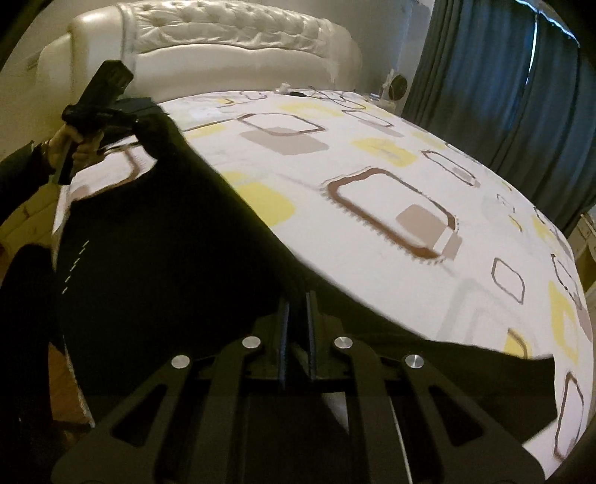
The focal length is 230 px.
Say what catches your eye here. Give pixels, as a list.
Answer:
- black pants [160, 238]
- white tufted headboard [231, 41]

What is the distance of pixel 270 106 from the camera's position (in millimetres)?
806

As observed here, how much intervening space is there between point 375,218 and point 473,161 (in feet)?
3.726

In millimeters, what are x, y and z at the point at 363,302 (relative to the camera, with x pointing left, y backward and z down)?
(-73, -243, 69)

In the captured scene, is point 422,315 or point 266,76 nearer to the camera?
point 422,315

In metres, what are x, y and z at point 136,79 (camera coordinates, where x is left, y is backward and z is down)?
(0.646, -0.570, -0.642)

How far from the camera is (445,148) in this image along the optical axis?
3.127 ft

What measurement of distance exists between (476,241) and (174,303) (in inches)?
20.93

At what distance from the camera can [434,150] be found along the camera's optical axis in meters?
0.835

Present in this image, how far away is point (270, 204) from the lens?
34.2cm

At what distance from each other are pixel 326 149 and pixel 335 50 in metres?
1.251

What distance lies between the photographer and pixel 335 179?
1.429 ft

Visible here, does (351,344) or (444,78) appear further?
(444,78)

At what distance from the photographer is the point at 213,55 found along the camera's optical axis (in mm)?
743

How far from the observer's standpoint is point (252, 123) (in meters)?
0.631

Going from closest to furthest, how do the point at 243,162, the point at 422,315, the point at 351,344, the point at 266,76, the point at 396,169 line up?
the point at 351,344, the point at 422,315, the point at 243,162, the point at 396,169, the point at 266,76

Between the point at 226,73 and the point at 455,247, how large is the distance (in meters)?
1.133

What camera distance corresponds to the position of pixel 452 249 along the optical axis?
0.341 metres
